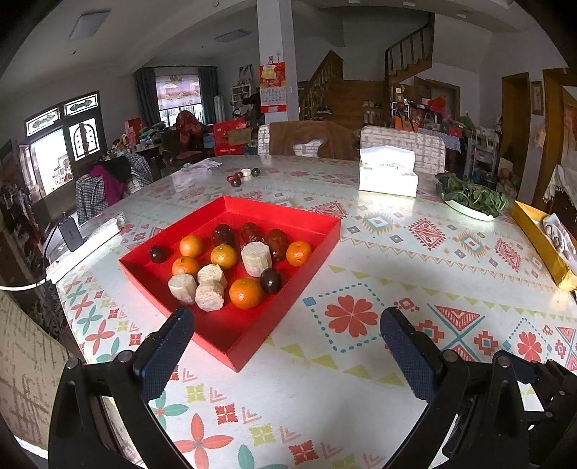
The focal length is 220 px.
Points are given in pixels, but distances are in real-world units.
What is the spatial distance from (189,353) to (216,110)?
278.26 inches

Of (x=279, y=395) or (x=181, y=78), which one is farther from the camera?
(x=181, y=78)

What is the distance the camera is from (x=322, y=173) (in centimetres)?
60.2

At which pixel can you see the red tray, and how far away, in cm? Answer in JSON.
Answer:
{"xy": [307, 231], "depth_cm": 33.6}

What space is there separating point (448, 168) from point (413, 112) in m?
1.082

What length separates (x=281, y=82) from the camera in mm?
2109

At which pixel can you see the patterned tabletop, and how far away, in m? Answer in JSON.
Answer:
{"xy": [397, 274], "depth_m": 0.250}

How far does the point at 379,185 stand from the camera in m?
0.452

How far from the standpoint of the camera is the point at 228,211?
1.362 feet

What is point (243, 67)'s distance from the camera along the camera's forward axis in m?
4.759

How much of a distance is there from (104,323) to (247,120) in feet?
9.793

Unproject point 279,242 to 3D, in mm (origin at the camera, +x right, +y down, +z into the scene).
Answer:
(-11, 0, 277)

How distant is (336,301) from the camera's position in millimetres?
225

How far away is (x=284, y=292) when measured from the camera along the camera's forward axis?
7.83 inches

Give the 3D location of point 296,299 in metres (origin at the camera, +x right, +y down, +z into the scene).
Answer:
(0.010, 0.060, 0.231)

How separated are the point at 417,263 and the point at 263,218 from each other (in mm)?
253

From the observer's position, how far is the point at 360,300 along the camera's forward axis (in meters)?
0.223

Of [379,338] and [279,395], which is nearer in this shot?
[279,395]

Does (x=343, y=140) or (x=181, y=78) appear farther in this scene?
(x=181, y=78)
